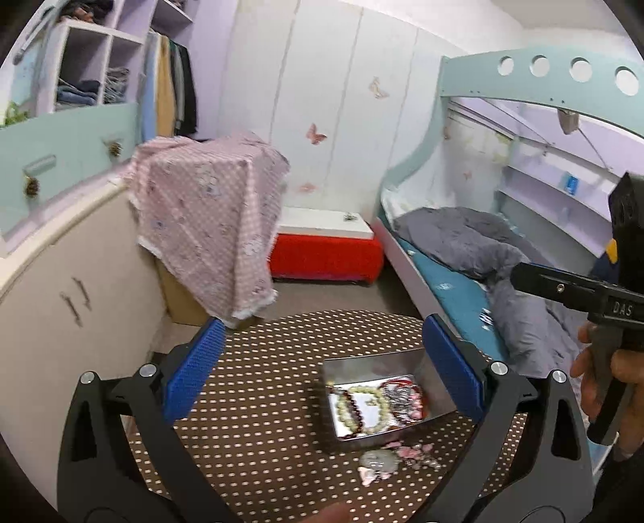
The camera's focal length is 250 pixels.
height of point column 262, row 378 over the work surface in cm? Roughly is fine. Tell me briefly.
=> Its height is 0 centimetres.
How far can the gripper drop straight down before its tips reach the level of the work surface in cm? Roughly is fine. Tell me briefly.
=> The tips are 19 centimetres up.
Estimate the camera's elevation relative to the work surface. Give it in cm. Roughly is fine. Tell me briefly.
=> The camera is at 28 centimetres.
